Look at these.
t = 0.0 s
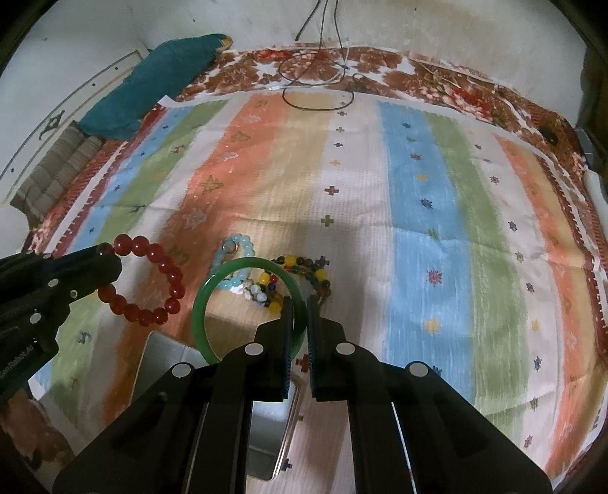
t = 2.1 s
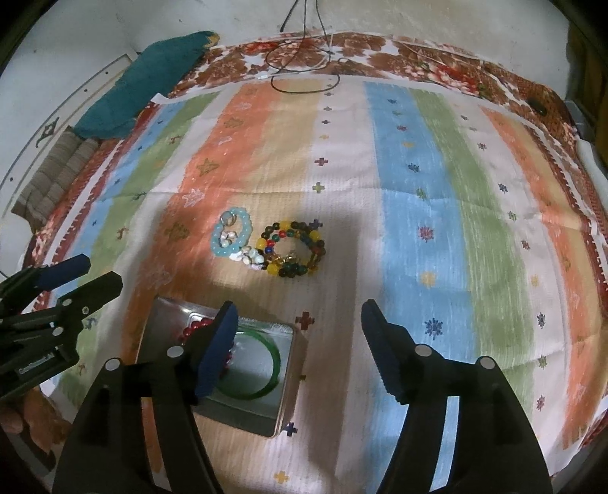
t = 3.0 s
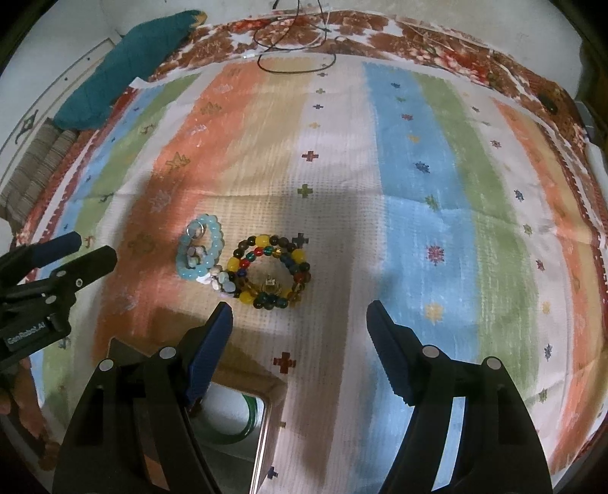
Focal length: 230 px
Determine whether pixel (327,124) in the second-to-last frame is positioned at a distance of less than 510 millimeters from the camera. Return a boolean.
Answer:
true
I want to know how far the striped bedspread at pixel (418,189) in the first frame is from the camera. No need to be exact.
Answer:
approximately 316 millimeters
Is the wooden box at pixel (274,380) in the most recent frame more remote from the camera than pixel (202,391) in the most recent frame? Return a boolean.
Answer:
true
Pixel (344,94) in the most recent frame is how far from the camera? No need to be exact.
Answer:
approximately 324 millimeters
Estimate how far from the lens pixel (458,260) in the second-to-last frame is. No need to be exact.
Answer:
approximately 238 millimeters
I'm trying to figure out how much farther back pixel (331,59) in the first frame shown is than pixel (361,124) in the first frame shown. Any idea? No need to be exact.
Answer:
approximately 171 millimeters
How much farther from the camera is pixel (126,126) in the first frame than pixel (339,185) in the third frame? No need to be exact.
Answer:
244 millimeters
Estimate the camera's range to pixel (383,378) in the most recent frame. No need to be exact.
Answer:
approximately 166 millimeters
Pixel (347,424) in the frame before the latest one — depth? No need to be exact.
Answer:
approximately 170 millimeters
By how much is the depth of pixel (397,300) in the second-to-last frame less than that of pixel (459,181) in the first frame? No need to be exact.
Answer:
100 millimeters
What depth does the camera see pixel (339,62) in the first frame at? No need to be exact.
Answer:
approximately 570 millimeters
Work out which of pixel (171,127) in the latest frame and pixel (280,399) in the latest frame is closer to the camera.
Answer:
pixel (280,399) in the latest frame
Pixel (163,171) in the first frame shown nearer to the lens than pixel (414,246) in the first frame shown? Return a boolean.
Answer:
false
